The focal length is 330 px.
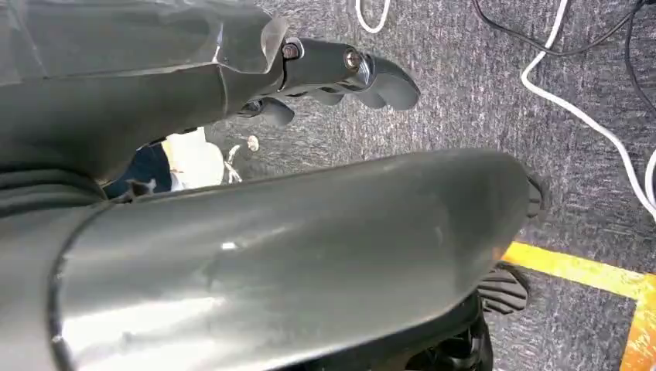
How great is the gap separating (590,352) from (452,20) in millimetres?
598

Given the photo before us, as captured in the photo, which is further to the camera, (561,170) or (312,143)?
(312,143)

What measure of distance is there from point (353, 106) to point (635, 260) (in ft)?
1.78

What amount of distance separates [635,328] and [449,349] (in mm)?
459

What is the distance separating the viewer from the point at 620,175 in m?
0.46

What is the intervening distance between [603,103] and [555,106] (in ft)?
0.18

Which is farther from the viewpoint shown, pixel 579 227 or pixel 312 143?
pixel 312 143

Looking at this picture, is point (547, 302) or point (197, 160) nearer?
point (547, 302)

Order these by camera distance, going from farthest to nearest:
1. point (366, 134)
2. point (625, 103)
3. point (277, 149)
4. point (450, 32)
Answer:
point (277, 149) → point (366, 134) → point (450, 32) → point (625, 103)

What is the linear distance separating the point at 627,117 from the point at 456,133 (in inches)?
9.19

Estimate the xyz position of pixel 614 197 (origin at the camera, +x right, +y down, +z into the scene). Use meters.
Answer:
(0.403, 0.015, 0.469)

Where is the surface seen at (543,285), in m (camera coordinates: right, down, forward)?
(0.360, 0.169, 0.562)

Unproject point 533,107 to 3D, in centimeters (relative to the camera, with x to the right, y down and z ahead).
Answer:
(30.7, -12.2, 50.5)

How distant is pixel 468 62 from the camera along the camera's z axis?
54.9cm

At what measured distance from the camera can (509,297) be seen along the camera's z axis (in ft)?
1.96

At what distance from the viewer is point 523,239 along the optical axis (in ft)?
1.87

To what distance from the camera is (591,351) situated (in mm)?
542

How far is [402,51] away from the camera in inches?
24.33

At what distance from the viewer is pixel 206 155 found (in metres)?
1.08

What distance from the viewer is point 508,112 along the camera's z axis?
1.737 ft

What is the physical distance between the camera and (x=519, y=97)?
1.685ft

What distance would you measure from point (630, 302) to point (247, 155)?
931 mm

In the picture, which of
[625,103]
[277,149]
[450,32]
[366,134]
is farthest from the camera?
[277,149]
